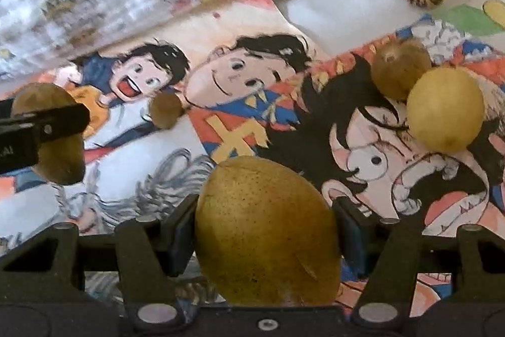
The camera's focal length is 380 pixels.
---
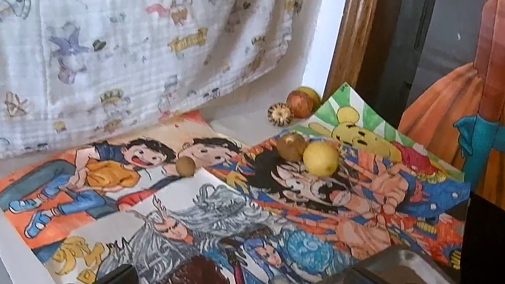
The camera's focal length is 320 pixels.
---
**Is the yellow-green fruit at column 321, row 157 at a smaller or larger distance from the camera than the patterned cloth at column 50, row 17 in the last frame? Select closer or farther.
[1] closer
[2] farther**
[2] farther

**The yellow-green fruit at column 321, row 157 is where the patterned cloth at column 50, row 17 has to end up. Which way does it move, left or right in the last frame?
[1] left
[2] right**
[2] right

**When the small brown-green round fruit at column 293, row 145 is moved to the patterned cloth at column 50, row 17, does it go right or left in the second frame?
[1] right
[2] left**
[2] left

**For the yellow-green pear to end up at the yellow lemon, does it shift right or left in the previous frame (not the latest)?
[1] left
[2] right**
[2] right

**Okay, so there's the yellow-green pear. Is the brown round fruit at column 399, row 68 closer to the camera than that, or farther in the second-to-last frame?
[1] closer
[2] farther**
[2] farther

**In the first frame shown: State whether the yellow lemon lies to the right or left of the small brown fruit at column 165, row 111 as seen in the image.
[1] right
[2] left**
[1] right

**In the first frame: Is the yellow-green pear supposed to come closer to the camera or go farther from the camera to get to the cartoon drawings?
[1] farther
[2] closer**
[1] farther

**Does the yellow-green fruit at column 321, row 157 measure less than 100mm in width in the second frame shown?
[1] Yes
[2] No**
[1] Yes

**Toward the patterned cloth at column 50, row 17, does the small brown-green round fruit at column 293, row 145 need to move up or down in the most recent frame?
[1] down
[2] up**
[2] up

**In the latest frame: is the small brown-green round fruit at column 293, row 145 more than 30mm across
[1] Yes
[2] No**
[1] Yes

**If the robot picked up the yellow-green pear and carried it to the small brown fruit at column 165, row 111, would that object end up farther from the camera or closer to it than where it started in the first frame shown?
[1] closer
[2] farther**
[2] farther

